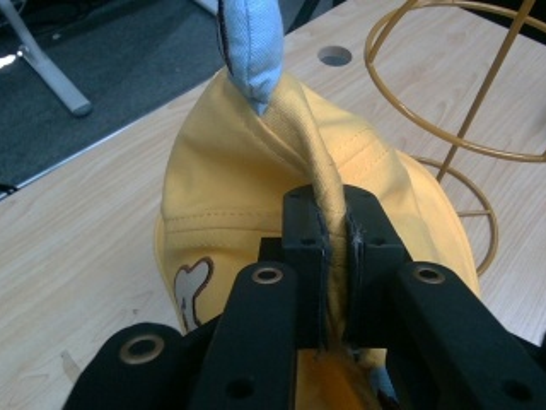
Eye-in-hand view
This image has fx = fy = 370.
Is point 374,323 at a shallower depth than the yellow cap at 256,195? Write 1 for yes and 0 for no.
1
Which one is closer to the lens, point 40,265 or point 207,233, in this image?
Point 207,233.
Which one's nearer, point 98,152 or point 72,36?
Point 98,152.
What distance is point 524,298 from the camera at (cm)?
Approximately 32.9 cm.
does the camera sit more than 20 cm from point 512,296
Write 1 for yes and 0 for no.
1
